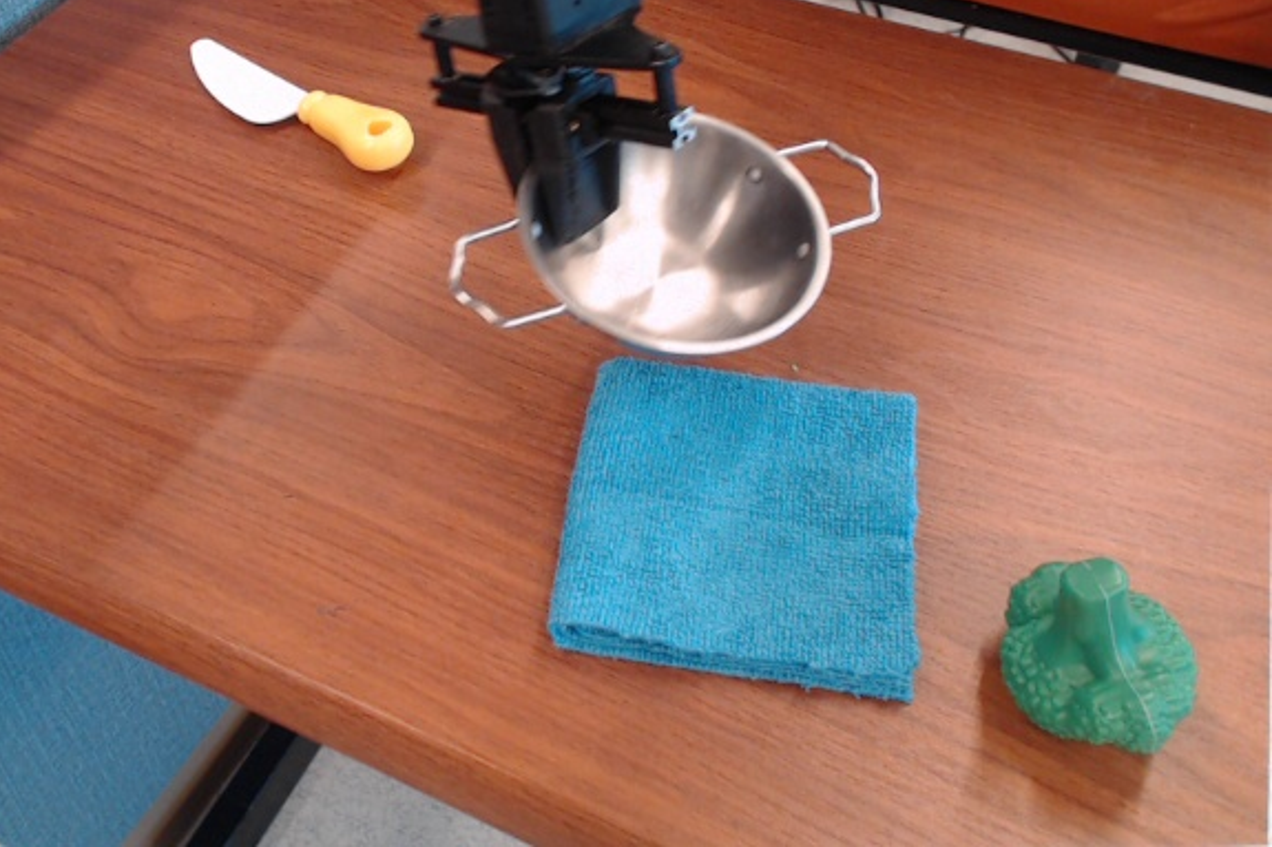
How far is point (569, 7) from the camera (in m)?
0.394
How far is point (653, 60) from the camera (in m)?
0.375
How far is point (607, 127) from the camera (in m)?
0.403
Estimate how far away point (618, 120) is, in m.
0.398
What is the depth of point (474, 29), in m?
0.426
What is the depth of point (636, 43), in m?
0.387
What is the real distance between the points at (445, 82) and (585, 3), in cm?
6.7
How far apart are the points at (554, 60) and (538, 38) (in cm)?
0.8
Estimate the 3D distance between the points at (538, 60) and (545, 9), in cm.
1.6
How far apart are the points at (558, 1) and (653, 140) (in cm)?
4.9
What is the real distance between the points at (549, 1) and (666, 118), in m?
0.048
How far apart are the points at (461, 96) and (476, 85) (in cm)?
1.0
